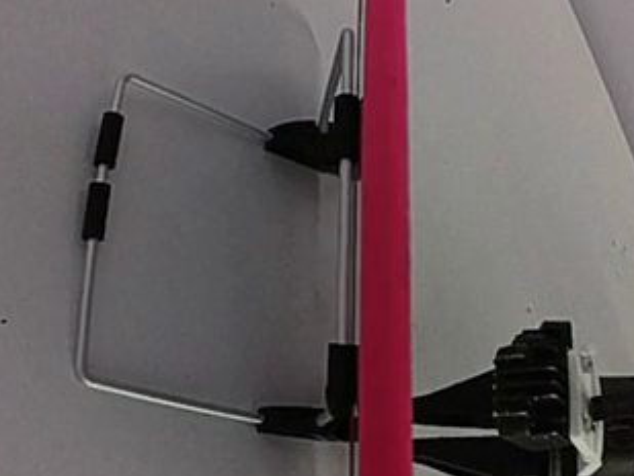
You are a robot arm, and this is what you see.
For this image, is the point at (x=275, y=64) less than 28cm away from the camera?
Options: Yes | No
No
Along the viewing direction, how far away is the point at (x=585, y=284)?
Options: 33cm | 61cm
61cm
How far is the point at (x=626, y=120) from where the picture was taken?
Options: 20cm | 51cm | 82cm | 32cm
82cm
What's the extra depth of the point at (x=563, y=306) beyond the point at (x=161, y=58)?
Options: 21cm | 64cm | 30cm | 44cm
21cm
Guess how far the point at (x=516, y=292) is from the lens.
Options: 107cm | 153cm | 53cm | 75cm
53cm
